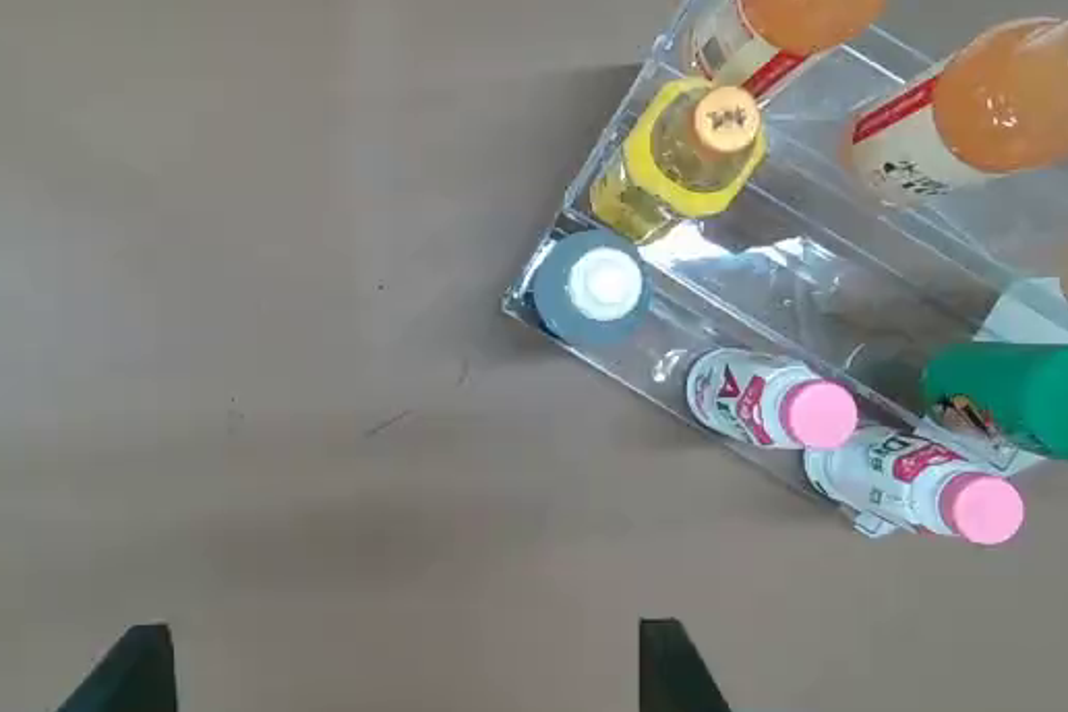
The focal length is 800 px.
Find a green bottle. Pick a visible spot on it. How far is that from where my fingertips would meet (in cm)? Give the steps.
Where the fingertips would meet: pixel (414, 628), depth: about 15.6 cm
Green bottle: pixel (1031, 396), depth: about 43.7 cm
Ahead = object depth - fingertip depth = 43.7 - 15.6 = 28.1 cm
Right of the fingertips: about 32.4 cm
Down from the fingertips: about -2.7 cm
Straight-line distance = sqrt(ahead^2 + right^2 + down^2) = sqrt(28.1^2 + 32.4^2 + (-2.7)^2) = 43.0 cm
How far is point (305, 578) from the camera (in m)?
0.668
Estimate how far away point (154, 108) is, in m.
0.663
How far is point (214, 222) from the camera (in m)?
0.663
